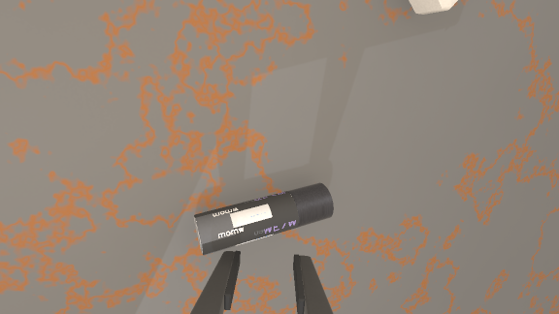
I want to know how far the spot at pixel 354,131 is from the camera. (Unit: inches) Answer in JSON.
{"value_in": 5.0}
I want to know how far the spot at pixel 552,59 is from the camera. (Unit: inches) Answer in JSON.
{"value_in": 6.4}
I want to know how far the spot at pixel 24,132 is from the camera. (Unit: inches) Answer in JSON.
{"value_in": 3.3}
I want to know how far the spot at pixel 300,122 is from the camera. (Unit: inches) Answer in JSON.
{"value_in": 4.6}
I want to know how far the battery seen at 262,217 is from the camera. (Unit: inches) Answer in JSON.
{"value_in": 4.2}
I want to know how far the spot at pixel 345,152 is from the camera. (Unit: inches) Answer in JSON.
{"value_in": 5.0}
